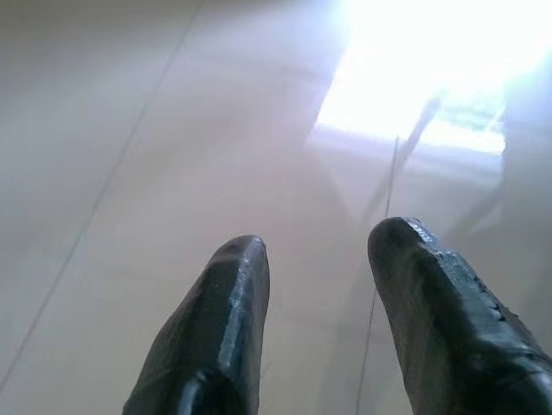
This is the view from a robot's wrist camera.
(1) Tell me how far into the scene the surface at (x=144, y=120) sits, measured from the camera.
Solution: 90.3 cm, roughly.
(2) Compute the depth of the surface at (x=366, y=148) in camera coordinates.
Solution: The camera is 91.1 cm from the surface at (x=366, y=148).
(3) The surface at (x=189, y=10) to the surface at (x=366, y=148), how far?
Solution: That's roughly 59.7 cm.
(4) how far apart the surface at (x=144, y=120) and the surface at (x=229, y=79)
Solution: I'd say 22.0 cm.
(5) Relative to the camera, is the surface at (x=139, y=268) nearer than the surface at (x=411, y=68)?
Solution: Yes.
